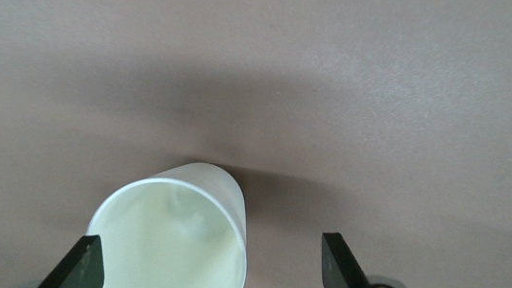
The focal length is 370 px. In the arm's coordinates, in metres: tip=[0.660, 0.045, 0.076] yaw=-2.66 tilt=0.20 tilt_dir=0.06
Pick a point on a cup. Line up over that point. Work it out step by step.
Cup: at (171, 228)
Going straight down, the gripper lands at: (236, 200)
Offset right in the image: about -0.044 m
Offset up in the image: about -0.021 m
Image right, in the arm's axes = (cos(yaw), sin(yaw)) = (cos(-2.66), sin(-2.66)) = (-0.886, -0.463)
Image up, in the arm's axes = (-sin(yaw), cos(yaw)) = (0.463, -0.886)
Move = offset right * image right + offset up * image up = -0.044 * (-0.886, -0.463) + (-0.021) * (0.463, -0.886) = (0.029, 0.039) m
New position = tip + move = (0.660, 0.045) + (0.029, 0.039) = (0.689, 0.084) m
Distance to move = sqrt(0.029^2 + 0.039^2) = 0.049 m
Lined up before the move (within 0.02 m)? 0.049 >= 0.02, so no
